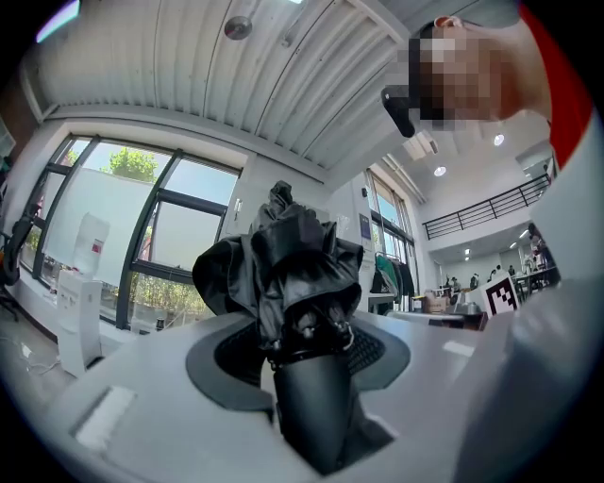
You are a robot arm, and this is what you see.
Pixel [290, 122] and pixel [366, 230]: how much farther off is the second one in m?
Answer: 0.99
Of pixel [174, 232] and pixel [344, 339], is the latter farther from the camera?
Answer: Nope
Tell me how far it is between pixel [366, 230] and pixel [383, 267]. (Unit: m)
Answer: 0.71
